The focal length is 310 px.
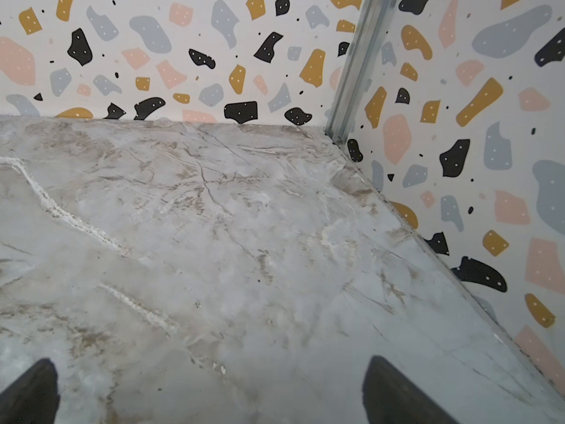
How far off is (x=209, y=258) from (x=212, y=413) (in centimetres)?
11.1

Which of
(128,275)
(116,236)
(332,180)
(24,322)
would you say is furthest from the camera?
(332,180)

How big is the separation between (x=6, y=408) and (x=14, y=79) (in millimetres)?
484

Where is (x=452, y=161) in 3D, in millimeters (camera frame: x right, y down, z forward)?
(185, -55, 407)

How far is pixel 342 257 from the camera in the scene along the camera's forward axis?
30.7 cm

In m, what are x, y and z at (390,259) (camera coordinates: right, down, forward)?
(0.093, 0.040, 0.321)

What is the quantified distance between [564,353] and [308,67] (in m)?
0.412

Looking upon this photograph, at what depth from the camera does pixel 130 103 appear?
43.9 cm

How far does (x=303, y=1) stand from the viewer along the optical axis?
44.6 cm

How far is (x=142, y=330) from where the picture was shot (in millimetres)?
200

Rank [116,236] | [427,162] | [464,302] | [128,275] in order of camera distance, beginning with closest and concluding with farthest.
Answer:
[128,275] < [116,236] < [464,302] < [427,162]

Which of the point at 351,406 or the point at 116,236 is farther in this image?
the point at 116,236

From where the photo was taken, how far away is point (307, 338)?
0.765 ft

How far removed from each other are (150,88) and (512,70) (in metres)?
0.423

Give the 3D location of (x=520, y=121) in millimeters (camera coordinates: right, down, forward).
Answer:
(213, -81, 345)

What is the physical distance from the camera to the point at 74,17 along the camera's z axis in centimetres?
35.2

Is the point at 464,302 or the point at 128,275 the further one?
the point at 464,302

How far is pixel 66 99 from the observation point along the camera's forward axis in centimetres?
40.2

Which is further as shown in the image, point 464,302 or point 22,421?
point 464,302

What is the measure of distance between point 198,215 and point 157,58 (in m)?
0.260

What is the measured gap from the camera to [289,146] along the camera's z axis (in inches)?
17.83

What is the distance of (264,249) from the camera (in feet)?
0.948

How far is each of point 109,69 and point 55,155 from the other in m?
0.161
